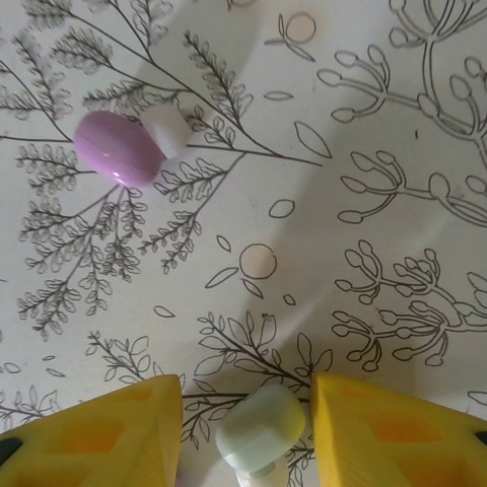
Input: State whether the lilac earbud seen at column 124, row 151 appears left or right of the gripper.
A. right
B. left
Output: B. left
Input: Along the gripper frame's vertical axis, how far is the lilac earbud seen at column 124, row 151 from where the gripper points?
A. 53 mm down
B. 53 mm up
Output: B. 53 mm up
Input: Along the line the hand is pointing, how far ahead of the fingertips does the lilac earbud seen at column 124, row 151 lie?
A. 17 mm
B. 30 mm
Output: A. 17 mm
